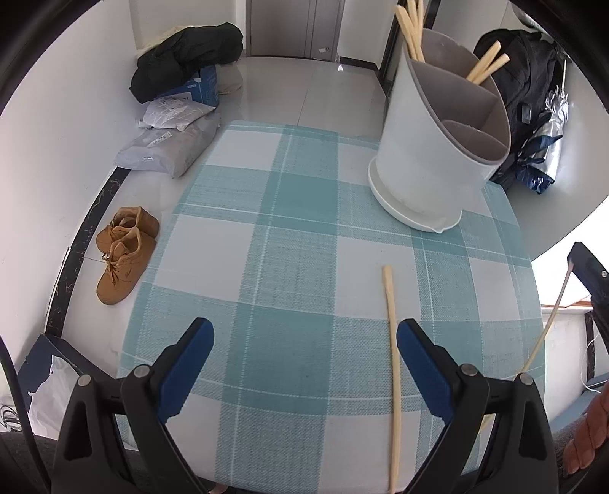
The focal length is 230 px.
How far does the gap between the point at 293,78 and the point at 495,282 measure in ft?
5.713

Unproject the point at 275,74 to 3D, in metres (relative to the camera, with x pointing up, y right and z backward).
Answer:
(1.371, -0.215, -1.334)

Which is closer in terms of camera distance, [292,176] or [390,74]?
[292,176]

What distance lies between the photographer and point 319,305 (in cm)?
17.3

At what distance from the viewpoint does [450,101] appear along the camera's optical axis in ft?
0.459

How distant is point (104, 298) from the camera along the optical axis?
19.99 inches

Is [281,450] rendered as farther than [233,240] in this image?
No

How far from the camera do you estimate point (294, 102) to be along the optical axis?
110.7 centimetres

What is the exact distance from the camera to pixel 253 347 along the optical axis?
153 mm

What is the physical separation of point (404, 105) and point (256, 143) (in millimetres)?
179

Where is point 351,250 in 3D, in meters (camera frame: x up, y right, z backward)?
(0.007, 0.040, -0.198)

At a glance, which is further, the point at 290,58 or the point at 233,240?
the point at 290,58

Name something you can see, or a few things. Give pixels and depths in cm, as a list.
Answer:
- checked desk [297, 266]: 18.6 cm
- checked tablecloth [297, 236]: 20.0 cm

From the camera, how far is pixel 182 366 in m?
0.074

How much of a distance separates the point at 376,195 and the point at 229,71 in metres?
1.470

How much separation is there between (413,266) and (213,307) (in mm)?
173

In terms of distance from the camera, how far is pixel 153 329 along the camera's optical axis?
5.81 inches

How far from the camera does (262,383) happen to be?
0.142m
